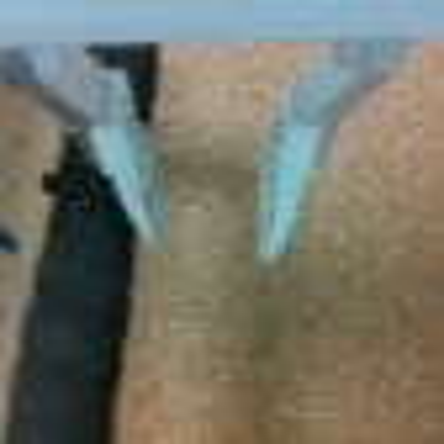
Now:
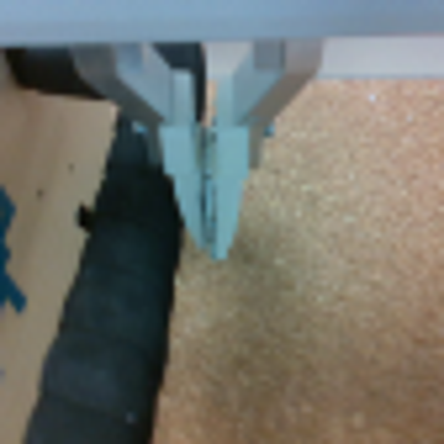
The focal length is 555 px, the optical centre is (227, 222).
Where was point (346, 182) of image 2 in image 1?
[198, 104]
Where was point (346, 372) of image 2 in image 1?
[172, 284]
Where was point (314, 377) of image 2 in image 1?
[144, 290]
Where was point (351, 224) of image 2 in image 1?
[196, 147]
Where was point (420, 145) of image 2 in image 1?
[272, 62]
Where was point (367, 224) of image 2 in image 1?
[211, 146]
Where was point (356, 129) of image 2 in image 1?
[215, 48]
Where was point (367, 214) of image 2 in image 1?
[213, 136]
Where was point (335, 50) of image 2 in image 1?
out of view
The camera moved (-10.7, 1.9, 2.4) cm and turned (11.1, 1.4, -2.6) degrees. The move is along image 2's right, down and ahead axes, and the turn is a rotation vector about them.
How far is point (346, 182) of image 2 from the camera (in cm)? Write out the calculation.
In image 1: (198, 104)
Lens distortion: small
With the camera's turn undone = (198, 104) rotated by (-11.1, -1.4, 2.6) degrees = (188, 212)
Disparity in x = 188 - 346 = -158 px
Pixels from centre = 188 - 227 = -39 px
Depth = (focal length · move right - pixels from centre · move ahead) / disparity = (555 · (-10.7) - (-39) · 2.4) / (-158) = (-5938.5 - (-93.6)) / (-158) = -5844.9 / (-158) = 37.0 cm
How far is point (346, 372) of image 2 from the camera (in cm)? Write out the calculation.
In image 1: (172, 284)
Lens distortion: small
With the camera's turn undone = (172, 284) rotated by (-11.1, -1.4, 2.6) degrees = (150, 394)
Disparity in x = 150 - 346 = -196 px
Pixels from centre = 150 - 227 = -77 px
Depth = (focal length · move right - pixels from centre · move ahead) / disparity = (555 · (-10.7) - (-77) · 2.4) / (-196) = (-5938.5 - (-184.8)) / (-196) = -5753.7 / (-196) = 29.4 cm
